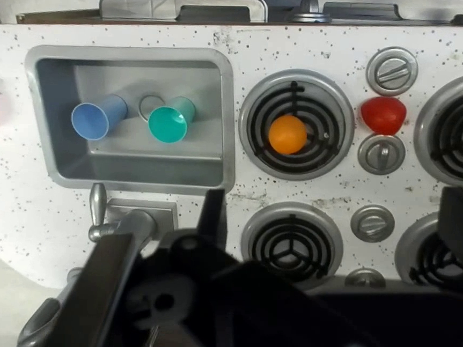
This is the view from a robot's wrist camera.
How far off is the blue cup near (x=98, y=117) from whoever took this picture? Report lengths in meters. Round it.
The blue cup near (x=98, y=117) sits about 0.51 m away.
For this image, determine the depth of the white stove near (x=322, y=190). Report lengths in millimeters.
Looks like 501 mm.
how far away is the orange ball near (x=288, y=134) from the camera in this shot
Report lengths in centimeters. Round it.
Depth: 43 cm.
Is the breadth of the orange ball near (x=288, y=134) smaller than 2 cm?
no
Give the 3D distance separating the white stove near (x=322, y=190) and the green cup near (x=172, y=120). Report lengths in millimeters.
About 209 mm, straight-line.
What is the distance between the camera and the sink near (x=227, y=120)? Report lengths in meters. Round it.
Somewhere near 0.48 m.
